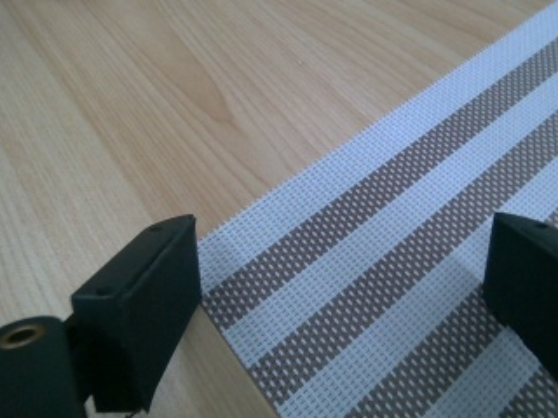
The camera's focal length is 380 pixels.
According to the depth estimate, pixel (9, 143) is 13.6 centimeters from the camera.
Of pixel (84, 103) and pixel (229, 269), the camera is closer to pixel (229, 269).
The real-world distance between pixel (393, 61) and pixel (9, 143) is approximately 14.1 centimeters.
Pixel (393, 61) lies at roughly 14.5 centimeters from the camera.
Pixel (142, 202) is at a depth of 12.0 centimeters.
